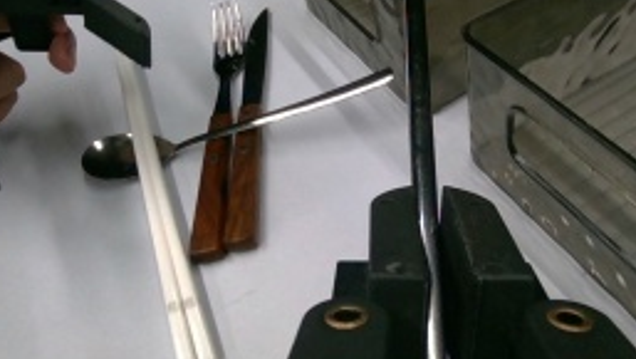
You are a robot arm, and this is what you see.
**Question:** Tell me the distance between the camera and the spot at 120,268.
**Answer:** approximately 279 millimetres

**Question:** In three-dimensional space, how far apart are the spot at 112,100 and the spot at 120,268?
**Answer:** approximately 138 millimetres

**Question:** Estimate the real-world distance between the spot at 117,323 and the spot at 28,18.
**Answer:** approximately 153 millimetres

**Question:** Camera-to-spot at 82,115 range?
**Answer:** approximately 368 millimetres

**Question:** Guess how far the spot at 117,323 is from the lens.
**Answer:** approximately 259 millimetres

